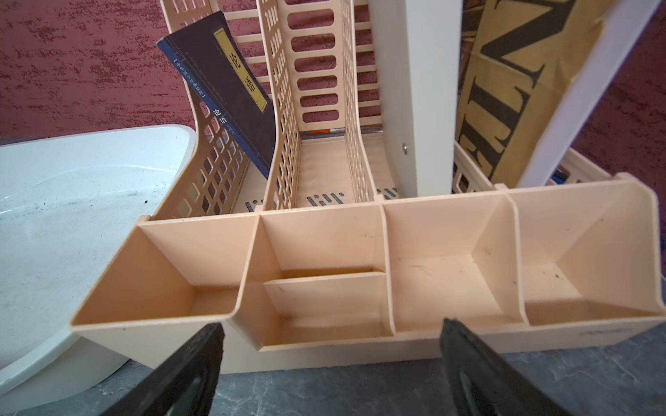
Query: Need depth of the beige slotted file organizer at 324,251 from the camera. Roughly is fine.
Result: Around 0.18 meters
